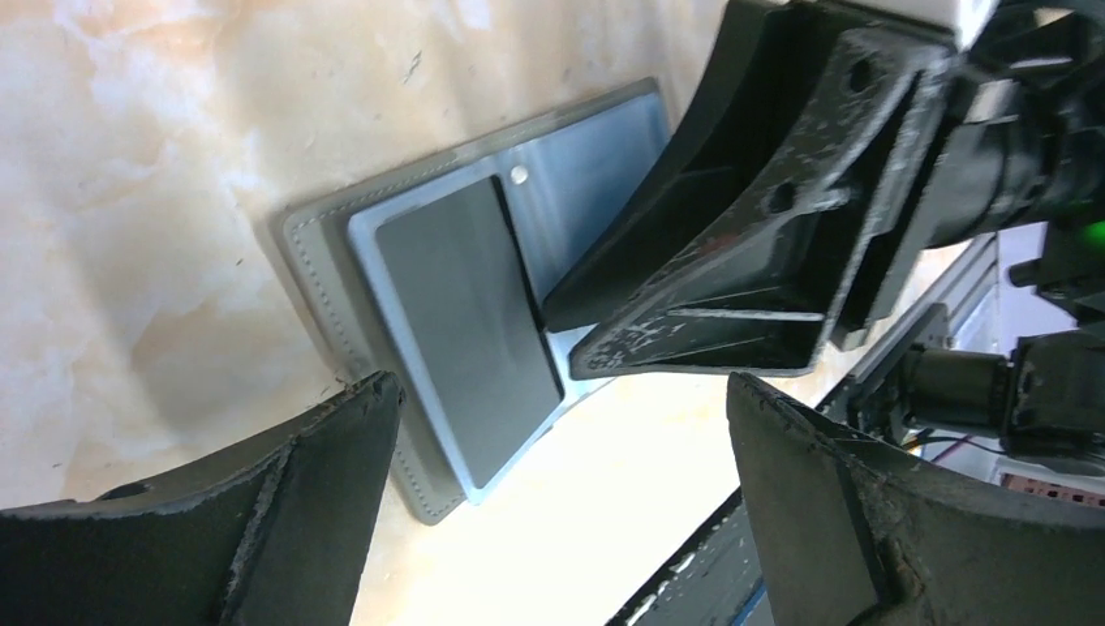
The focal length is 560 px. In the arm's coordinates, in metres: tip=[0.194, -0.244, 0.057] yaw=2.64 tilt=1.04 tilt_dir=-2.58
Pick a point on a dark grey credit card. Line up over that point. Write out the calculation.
Dark grey credit card: at (463, 320)
Going straight down, the gripper lands at: (478, 371)
Error right in the picture ~ -0.006 m
Error up in the picture ~ 0.017 m
Picture right, in the arm's axes = (cos(yaw), sin(yaw)) = (cos(2.64), sin(2.64)) = (-0.877, 0.481)
Picture up, in the arm's axes = (-sin(yaw), cos(yaw)) = (-0.481, -0.877)
Move = error right * picture right + error up * picture up = -0.006 * (-0.877, 0.481) + 0.017 * (-0.481, -0.877) = (-0.003, -0.018) m
New position = tip + move = (0.194, -0.244) + (-0.003, -0.018) = (0.191, -0.262) m
Length of the move = sqrt((-0.003)**2 + (-0.018)**2) = 0.018 m
Already lined up (within 0.02 m)? 0.018 < 0.02, so yes
